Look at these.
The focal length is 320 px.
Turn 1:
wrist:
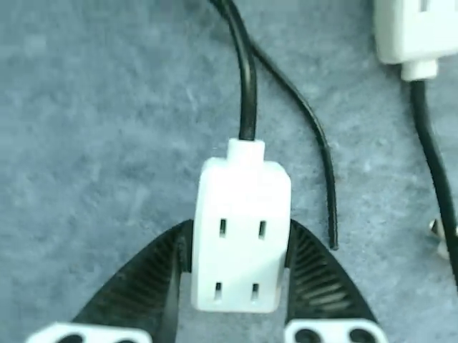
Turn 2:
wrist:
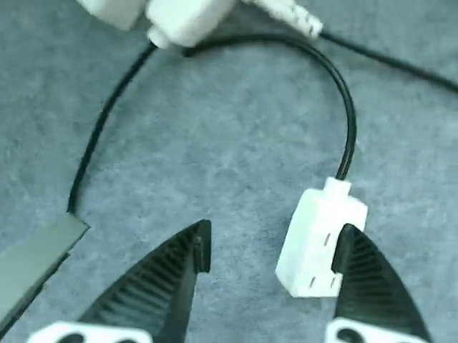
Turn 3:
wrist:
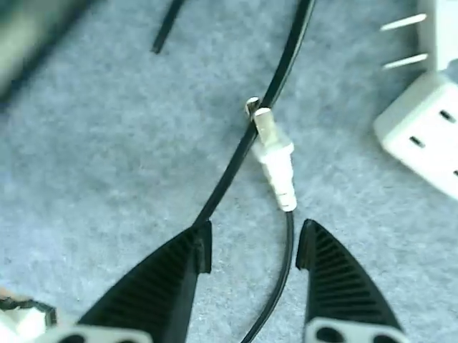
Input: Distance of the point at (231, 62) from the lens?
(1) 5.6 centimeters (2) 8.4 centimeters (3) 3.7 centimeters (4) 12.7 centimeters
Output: 4
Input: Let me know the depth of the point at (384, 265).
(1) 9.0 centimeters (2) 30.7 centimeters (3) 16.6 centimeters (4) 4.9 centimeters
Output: 3
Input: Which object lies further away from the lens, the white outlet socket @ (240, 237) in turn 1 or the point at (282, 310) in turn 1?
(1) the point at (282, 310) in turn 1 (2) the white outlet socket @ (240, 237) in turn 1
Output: 1
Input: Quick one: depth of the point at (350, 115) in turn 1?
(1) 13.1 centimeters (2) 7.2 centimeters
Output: 1
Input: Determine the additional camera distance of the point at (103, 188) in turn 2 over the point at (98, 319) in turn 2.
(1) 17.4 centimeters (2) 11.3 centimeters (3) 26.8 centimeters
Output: 2
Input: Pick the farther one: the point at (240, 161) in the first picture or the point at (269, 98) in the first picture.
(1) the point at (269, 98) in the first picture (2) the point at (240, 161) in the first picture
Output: 1
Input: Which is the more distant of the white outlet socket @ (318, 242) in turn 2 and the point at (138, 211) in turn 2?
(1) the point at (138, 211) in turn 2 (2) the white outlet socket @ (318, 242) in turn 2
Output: 1
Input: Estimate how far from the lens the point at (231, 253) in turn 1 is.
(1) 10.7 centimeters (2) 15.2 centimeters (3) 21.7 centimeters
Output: 1
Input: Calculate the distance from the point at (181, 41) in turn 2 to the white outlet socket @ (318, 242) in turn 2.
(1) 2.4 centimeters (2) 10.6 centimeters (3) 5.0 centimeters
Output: 2
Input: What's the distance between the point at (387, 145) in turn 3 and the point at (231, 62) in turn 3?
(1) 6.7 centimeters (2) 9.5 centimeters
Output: 1
